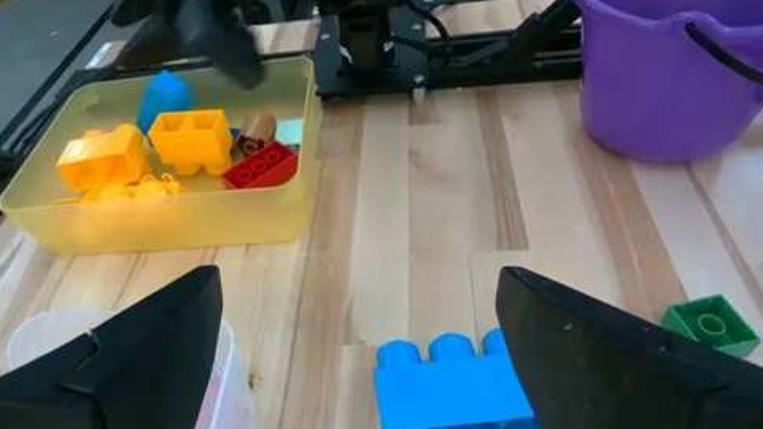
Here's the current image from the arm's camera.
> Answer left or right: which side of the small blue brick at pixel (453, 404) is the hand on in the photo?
left
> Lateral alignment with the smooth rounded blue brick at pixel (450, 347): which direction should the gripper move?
right
